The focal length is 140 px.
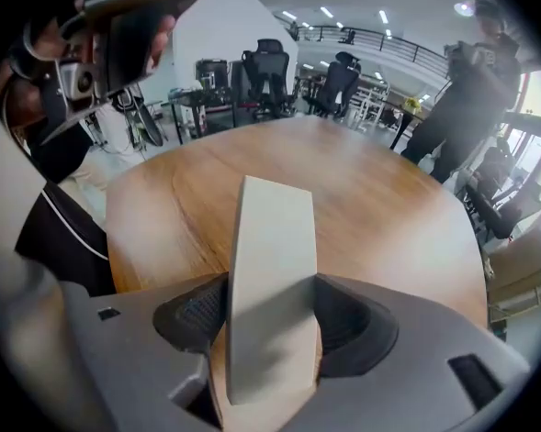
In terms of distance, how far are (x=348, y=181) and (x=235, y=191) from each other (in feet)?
0.821

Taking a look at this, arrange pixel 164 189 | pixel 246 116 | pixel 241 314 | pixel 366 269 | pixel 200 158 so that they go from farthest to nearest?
pixel 246 116
pixel 200 158
pixel 164 189
pixel 366 269
pixel 241 314

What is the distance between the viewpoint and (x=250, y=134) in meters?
0.405

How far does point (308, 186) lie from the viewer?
0.859 ft

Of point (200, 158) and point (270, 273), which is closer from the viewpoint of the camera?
point (270, 273)

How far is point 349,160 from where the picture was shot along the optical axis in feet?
1.182

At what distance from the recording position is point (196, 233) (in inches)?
7.18

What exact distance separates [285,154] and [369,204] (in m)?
0.232

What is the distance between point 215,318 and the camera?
70 mm

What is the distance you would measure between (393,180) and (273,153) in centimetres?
36.9

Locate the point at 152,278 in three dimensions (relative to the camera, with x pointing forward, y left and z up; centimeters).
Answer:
(13.7, 14.8, -8.0)

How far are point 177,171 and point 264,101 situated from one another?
5.718 ft

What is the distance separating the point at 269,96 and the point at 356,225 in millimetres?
1834

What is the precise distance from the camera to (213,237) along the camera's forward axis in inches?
7.17

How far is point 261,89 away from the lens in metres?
1.312

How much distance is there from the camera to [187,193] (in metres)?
0.226

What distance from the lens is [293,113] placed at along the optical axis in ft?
7.438

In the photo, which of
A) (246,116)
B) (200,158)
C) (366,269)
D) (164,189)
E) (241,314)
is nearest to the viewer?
(241,314)

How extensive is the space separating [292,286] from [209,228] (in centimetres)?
14.7

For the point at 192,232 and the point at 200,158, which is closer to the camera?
the point at 192,232

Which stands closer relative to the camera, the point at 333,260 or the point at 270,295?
the point at 270,295

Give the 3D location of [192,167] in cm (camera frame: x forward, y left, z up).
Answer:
(27.5, 17.5, 10.7)

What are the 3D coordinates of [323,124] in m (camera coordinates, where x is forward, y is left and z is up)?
(0.582, -0.265, 0.457)
